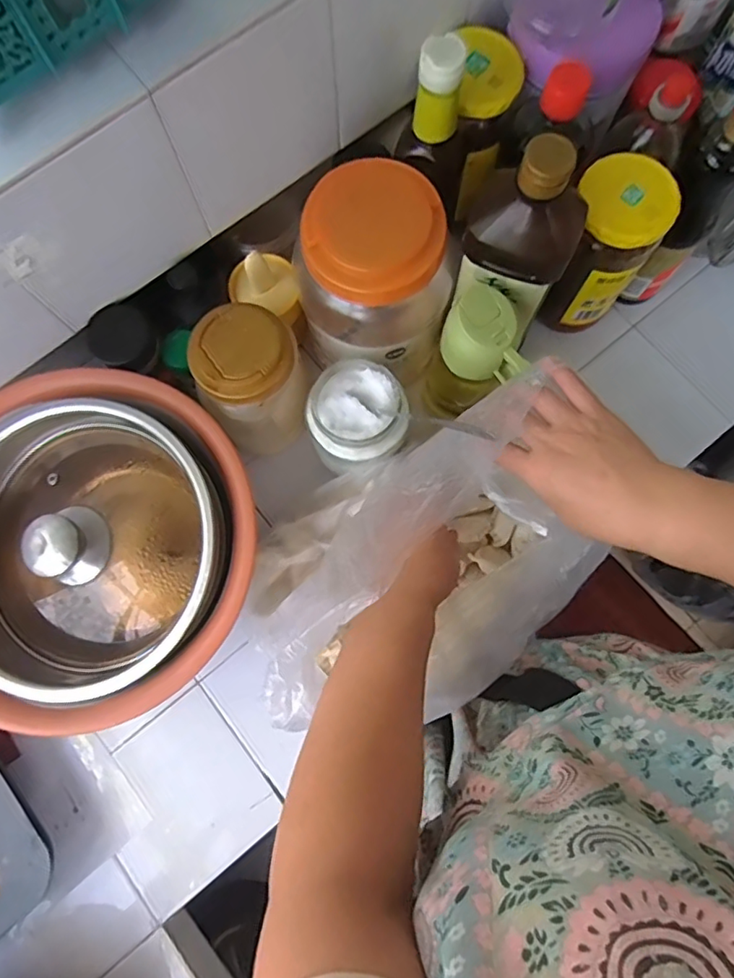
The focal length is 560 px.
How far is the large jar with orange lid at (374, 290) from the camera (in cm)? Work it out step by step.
Edge pixels: (407, 165), (409, 396)
True size ≈ 21.5 cm
Apparent size = sqrt((409 - 407)^2 + (396 - 165)^2) = 231 px
Distance = focal length * true size / apparent size = 560 * 21.5 / 231 = 52.1 cm
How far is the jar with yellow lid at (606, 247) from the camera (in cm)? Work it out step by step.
Edge pixels: (635, 153), (580, 331)
True size ≈ 17.7 cm
Apparent size = sqrt((635 - 580)^2 + (331 - 153)^2) = 186 px
Distance = focal length * true size / apparent size = 560 * 17.7 / 186 = 53.3 cm
